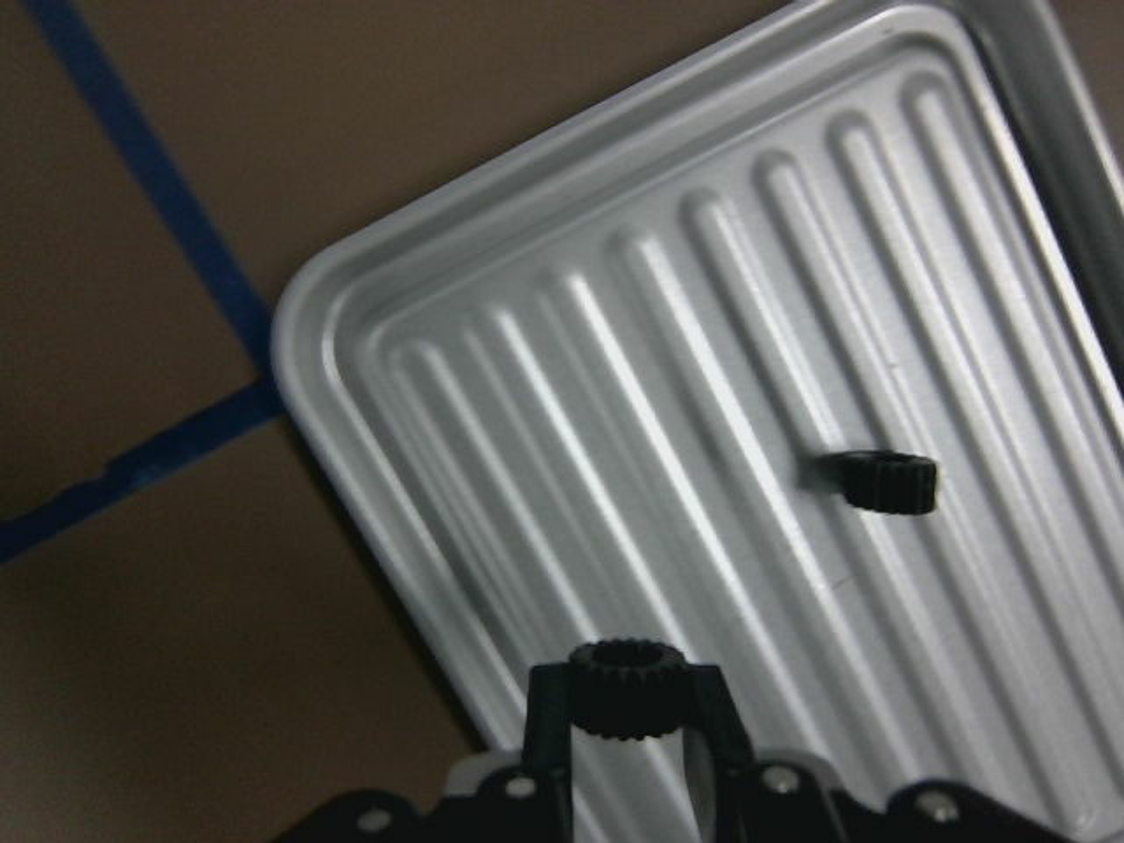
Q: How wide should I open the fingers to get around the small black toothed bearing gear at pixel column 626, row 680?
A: 0.021 m.
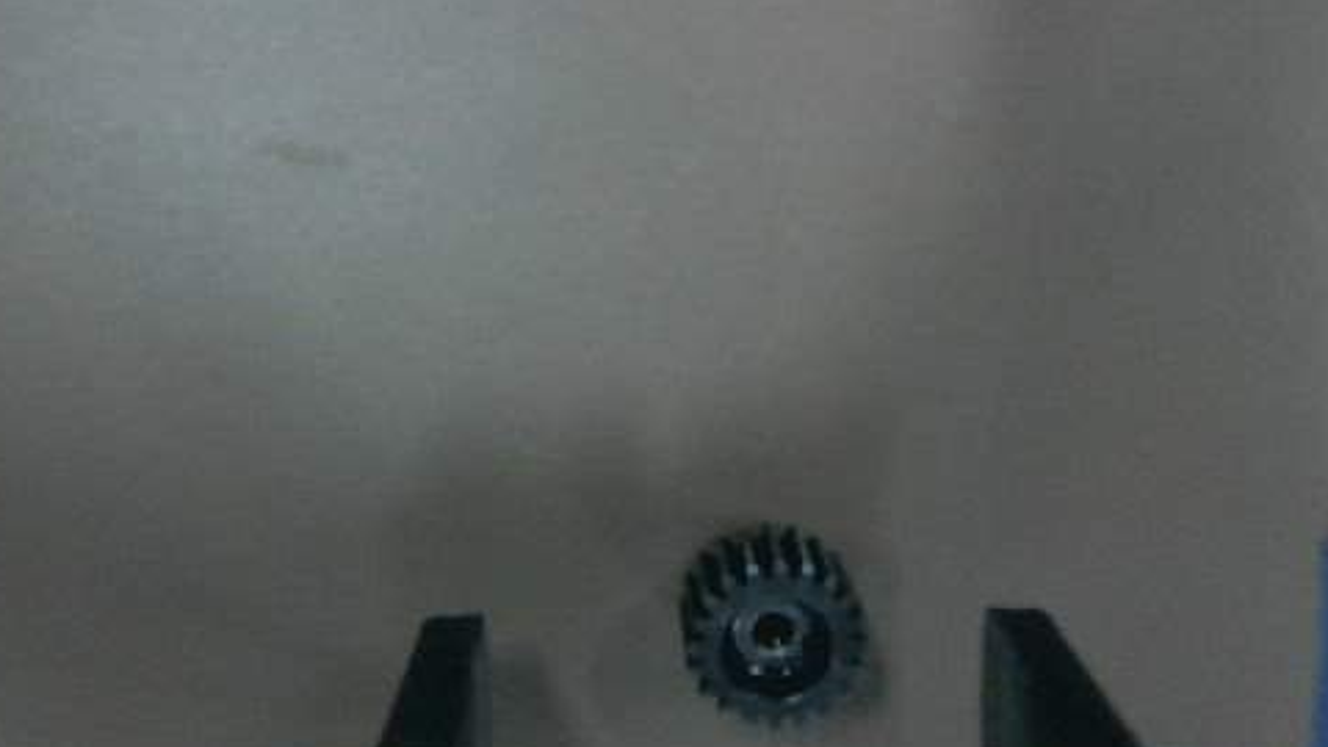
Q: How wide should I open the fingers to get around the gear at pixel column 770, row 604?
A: 0.022 m.
